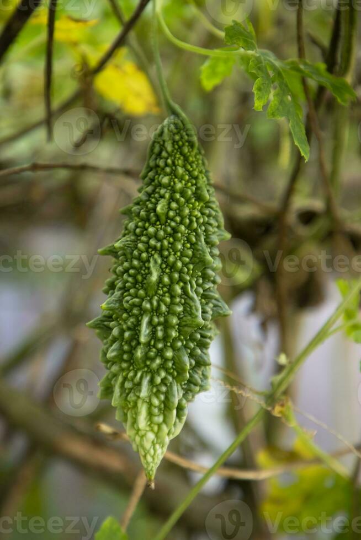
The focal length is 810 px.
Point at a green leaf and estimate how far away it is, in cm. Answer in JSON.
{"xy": [282, 81], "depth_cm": 31.8}
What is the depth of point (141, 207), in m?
0.312
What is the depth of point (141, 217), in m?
0.309
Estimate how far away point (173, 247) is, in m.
0.303
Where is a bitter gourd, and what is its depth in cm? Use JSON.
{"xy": [163, 293], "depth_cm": 30.0}
